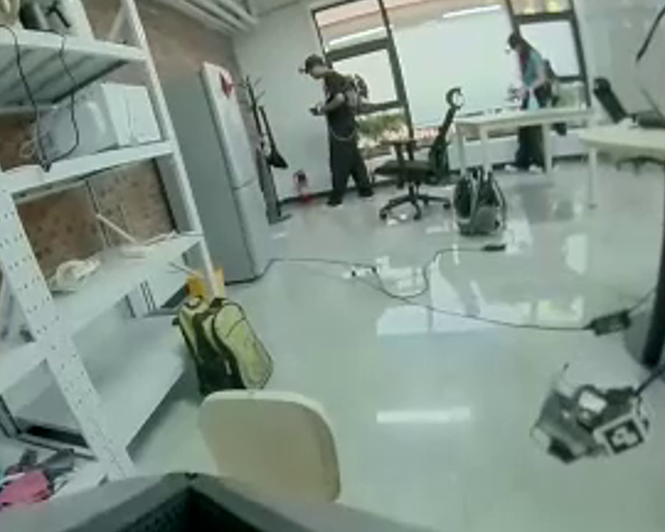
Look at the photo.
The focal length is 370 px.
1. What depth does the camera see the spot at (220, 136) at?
Looks like 2.2 metres.
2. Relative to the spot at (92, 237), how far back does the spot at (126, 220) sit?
Just about 0.3 metres.
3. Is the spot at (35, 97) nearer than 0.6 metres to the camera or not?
nope
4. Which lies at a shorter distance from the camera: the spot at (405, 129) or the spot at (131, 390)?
The spot at (131, 390) is the nearer one.
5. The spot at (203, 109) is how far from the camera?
2.2 metres from the camera.
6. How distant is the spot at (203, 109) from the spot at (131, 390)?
approx 1.8 metres
